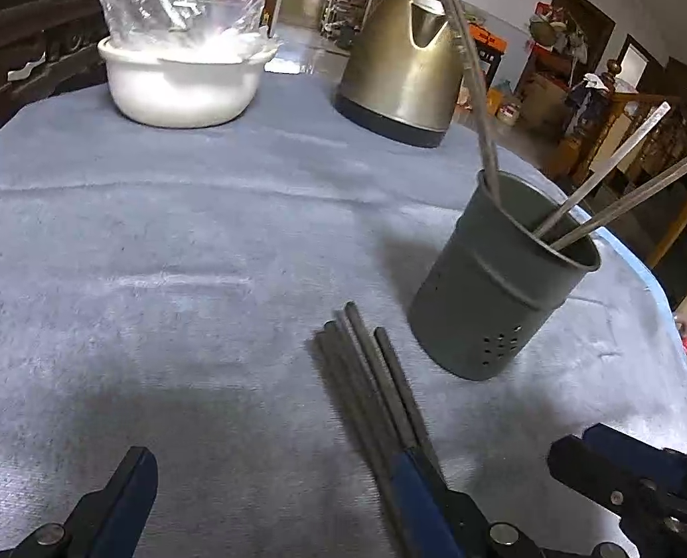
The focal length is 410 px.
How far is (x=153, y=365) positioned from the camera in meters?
0.17

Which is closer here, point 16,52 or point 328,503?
point 328,503

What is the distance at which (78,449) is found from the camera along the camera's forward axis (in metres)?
0.13

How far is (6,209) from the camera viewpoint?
0.21 meters

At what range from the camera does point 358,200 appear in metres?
0.34

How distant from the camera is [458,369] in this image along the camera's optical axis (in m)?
0.23

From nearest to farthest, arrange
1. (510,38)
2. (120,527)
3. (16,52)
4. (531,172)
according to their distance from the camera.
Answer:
(120,527) < (16,52) < (531,172) < (510,38)

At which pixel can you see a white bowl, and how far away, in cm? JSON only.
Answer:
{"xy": [181, 85], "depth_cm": 31.8}

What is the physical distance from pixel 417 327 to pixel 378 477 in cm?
9.9

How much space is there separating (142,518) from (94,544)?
0.03m

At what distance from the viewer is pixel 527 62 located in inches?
157.18

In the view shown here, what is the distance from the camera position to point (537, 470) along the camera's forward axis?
20.2 cm

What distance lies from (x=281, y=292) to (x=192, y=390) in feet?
0.27

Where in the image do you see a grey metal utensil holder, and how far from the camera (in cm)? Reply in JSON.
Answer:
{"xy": [493, 297], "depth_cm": 19.7}

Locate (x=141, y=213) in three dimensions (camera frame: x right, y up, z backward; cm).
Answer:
(-13.3, 4.8, -25.0)

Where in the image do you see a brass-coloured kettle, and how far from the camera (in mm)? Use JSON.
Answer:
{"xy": [400, 65], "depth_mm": 435}

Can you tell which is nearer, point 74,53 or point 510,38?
point 74,53

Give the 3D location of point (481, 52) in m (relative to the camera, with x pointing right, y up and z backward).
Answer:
(1.417, 2.242, -3.388)

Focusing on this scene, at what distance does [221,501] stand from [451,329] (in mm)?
148

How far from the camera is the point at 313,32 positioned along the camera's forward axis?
413.7 cm
